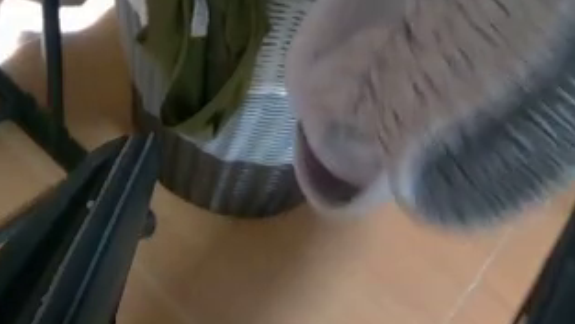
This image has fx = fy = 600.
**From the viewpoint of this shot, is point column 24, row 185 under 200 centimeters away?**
yes

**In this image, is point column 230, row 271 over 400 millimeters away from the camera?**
yes

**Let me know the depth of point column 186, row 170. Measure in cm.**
Somewhere near 88.6 centimeters.

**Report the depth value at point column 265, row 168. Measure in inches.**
33.9 inches or so.

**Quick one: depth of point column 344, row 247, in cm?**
I'd say 100.1 centimeters.

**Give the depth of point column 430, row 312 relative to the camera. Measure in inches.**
It's roughly 39.0 inches from the lens.

